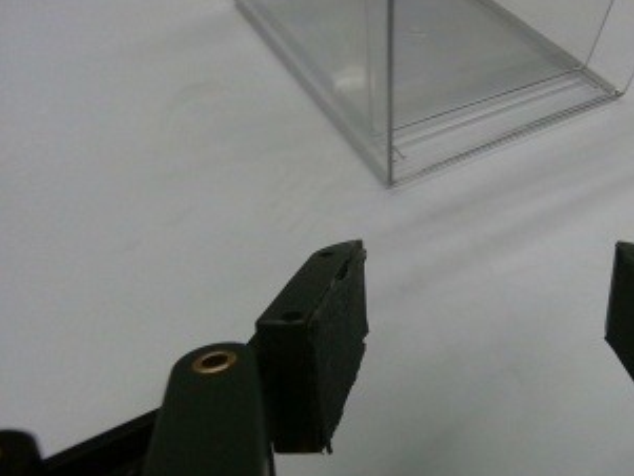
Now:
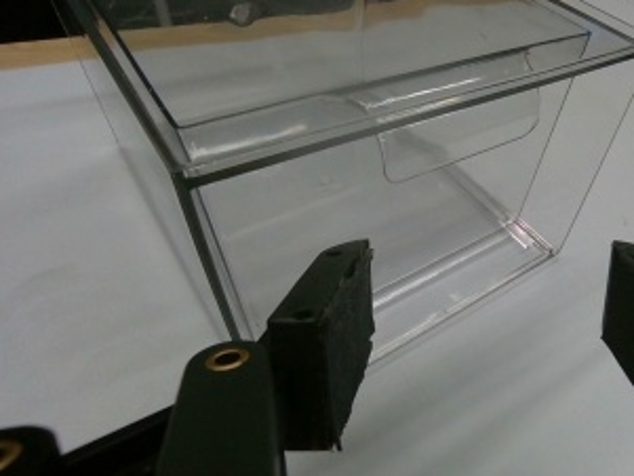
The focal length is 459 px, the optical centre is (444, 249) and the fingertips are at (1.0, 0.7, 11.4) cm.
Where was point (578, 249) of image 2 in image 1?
out of view
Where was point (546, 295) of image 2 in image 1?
[611, 124]
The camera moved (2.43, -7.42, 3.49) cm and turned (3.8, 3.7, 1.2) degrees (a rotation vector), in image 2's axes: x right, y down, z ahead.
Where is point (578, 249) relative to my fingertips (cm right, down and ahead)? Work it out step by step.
Match in image 1: out of view, so can't triangulate
Depth by eye ≈ 24.5 cm
Right of the camera = (x − centre x) × depth ÷ focal length = (578 − 444) × 24.5 ÷ 459 = 7.2 cm
Down from the camera = (y − centre y) × depth ÷ focal length = (249 − 249) × 24.5 ÷ 459 = 0.0 cm
From the fingertips = (right, down, depth) − fingertips = (7.2, 0.0, 24.5) − (1.0, 0.7, 11.4) = (6.2, -0.7, 13.1) cm
Would the fingertips close on that exact spot? no
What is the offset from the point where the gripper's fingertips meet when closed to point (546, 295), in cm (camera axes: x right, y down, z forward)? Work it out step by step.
Match in image 1: (611, 124)
Lens distortion: small
Corrected for the turn = (611, 124) rotated by (-3.8, -3.7, -1.2) degrees = (574, 155)
Disparity in y = 155 − 295 = -140 px
Pixels from centre = 155 − 249 = -94 px
Depth = (focal length × move down − pixels from centre × move ahead) ÷ disparity = (459 × (-7.42) − (-94) × 3.49) ÷ (-140) = (-3405.78 − (-328.06)) ÷ (-140) = -3077.72 ÷ (-140) = 22.0 cm
Right of the camera = (x − centre x) × depth ÷ focal length = (546 − 444) × 22.0 ÷ 459 = 4.9 cm
Down from the camera = (y − centre y) × depth ÷ focal length = (295 − 249) × 22.0 ÷ 459 = 2.2 cm
From the fingertips = (right, down, depth) − fingertips = (4.9, 2.2, 22.0) − (1.0, 0.7, 11.4) = (3.9, 1.5, 10.6) cm
Would the fingertips close on that exact spot? no
